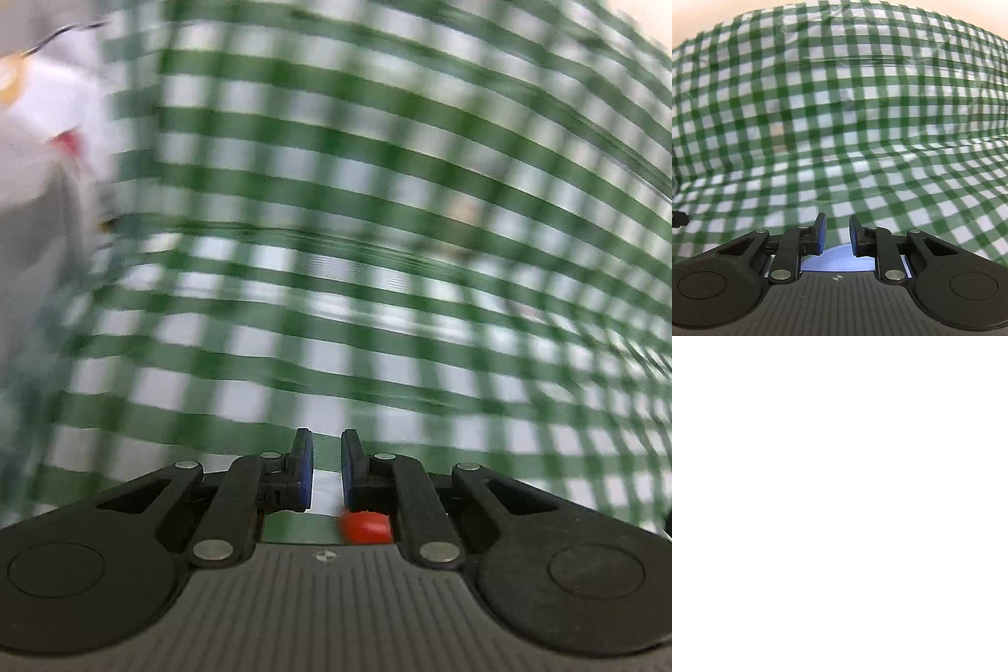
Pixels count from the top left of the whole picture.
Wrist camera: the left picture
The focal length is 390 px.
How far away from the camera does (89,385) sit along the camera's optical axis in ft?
0.77

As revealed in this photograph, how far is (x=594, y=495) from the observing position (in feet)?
0.92

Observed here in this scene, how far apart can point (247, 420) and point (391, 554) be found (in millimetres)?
211

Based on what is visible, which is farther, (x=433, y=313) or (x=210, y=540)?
(x=433, y=313)

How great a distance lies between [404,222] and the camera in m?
0.39

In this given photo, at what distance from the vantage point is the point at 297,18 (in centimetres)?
25.9

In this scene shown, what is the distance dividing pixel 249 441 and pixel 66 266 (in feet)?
0.72

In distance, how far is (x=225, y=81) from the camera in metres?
0.29

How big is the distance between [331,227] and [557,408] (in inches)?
11.75

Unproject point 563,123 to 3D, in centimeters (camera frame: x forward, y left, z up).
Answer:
(31.2, -24.4, 22.9)

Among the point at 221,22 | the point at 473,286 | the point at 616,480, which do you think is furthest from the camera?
the point at 473,286

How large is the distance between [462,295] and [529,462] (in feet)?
0.64

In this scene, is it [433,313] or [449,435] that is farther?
[433,313]

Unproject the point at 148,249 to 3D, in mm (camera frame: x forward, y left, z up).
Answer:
(349, 189, 88)

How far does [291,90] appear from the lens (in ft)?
0.98

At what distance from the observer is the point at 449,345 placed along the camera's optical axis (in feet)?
1.17

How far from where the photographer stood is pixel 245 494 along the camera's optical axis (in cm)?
7.9

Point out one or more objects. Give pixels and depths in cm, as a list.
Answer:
- red fruit [366,525]: 21.4 cm
